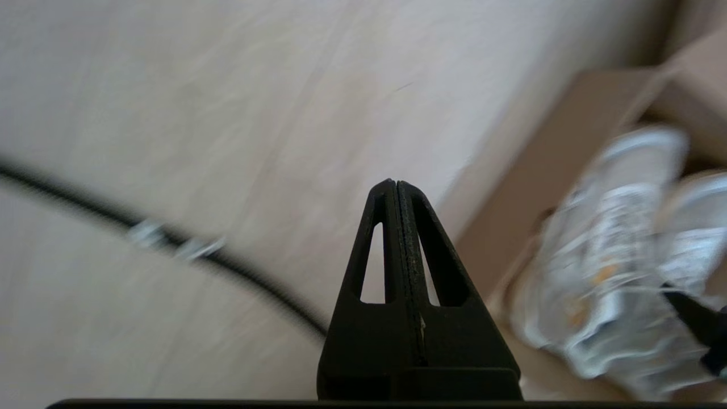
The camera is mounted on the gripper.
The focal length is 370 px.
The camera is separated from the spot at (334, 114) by 38.6 cm.
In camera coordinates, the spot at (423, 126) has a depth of 39.3 cm.
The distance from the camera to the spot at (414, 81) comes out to 37.7 cm.
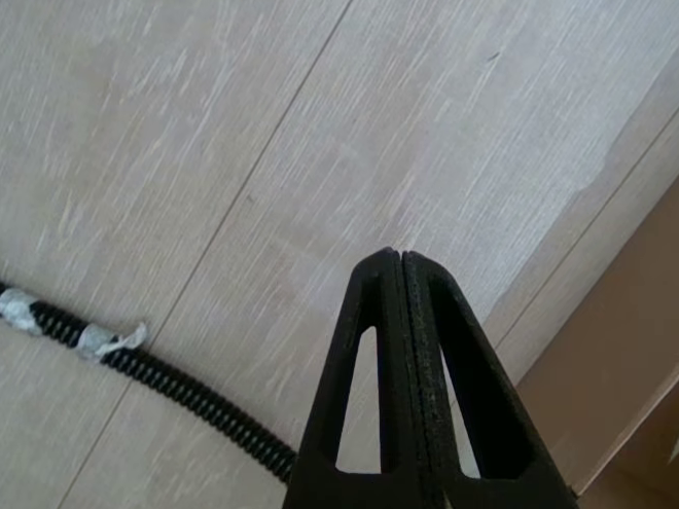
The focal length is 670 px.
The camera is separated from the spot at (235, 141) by 42.8 cm.
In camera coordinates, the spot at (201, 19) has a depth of 41.0 cm.
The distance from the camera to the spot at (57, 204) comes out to 44.6 cm.
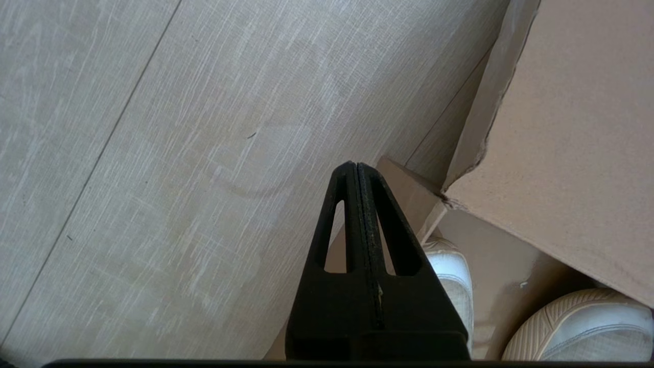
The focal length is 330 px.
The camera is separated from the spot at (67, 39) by 23.4 cm.
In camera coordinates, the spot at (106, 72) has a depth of 24.1 cm.
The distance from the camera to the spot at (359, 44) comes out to 24.8 cm.
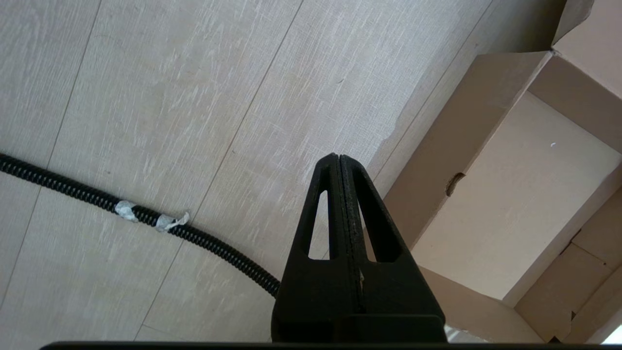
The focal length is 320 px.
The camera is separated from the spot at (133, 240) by 36.6 cm.
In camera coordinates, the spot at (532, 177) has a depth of 36.2 cm.
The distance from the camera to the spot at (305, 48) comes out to 31.0 cm.
